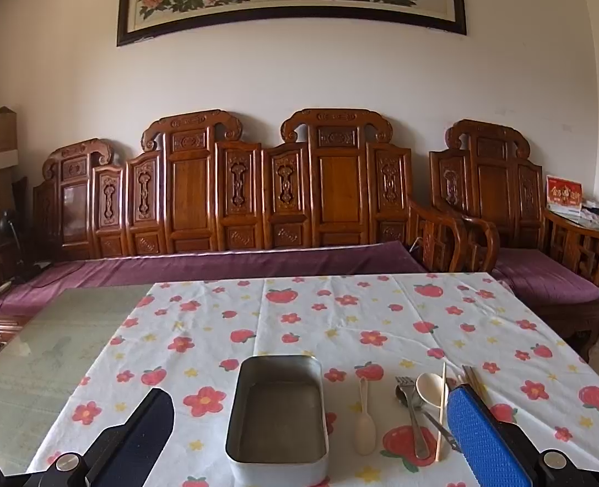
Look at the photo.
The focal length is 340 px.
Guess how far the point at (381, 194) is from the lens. 156 cm
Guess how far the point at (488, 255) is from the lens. 102 cm
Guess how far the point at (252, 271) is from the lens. 129 cm
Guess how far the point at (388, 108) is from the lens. 155 cm
